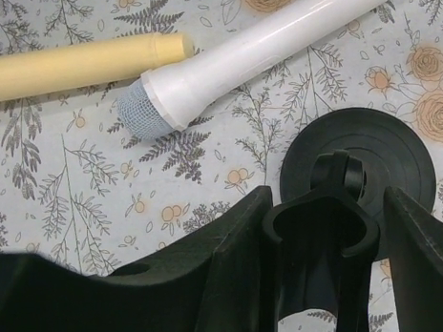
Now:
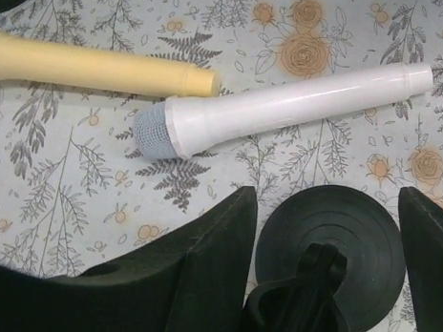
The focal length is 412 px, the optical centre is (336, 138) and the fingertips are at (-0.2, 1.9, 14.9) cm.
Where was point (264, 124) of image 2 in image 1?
[249, 70]
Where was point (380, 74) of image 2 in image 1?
out of view
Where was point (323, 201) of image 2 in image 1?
[332, 129]
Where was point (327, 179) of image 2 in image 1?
[330, 107]
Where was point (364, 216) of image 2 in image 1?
[378, 131]
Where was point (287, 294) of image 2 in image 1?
[306, 211]
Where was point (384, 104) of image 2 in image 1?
[364, 13]
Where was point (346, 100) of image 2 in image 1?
[323, 21]
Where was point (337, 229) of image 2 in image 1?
[354, 151]
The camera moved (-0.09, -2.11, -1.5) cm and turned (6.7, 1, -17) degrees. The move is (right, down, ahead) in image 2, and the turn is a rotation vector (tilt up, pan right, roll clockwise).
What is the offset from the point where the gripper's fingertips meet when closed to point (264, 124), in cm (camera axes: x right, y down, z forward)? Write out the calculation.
In image 1: (249, 70)
Lens distortion: small
Corrected for the turn = (249, 70) rotated by (-6.7, -1, 17) degrees = (259, 95)
Parallax in y = 95 - 124 = -29 px
Pixels from centre = 95 - 138 = -43 px
Depth = (focal length · move down - pixels from centre · move ahead) / parallax = (412 · (-2.11) - (-43) · (-1.5)) / (-29) = (-869.32 - 64.5) / (-29) = -933.82 / (-29) = 32.2 cm
Right of the camera = (x - centre x) · depth / focal length = (264 - 336) · 32.2 / 412 = -5.6 cm
Down from the camera = (y - centre y) · depth / focal length = (124 - 138) · 32.2 / 412 = -1.1 cm
Offset = (right, down, depth) - fingertips = (-5.6, -1.1, 32.2) - (-0.2, 1.9, 14.9) = (-5.4, -3.0, 17.3) cm
Between the fingers? no
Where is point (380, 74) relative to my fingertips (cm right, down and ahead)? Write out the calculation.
In image 1: out of view, so can't triangulate
Depth by eye ≈ 32.0 cm
Right of the camera = (x - centre x) · depth / focal length = (380 - 336) · 32.0 / 412 = 3.4 cm
Down from the camera = (y - centre y) · depth / focal length = (74 - 138) · 32.0 / 412 = -5.0 cm
Offset = (right, down, depth) - fingertips = (3.4, -5.0, 32.0) - (-0.2, 1.9, 14.9) = (3.6, -6.9, 17.1) cm
Between the fingers? no
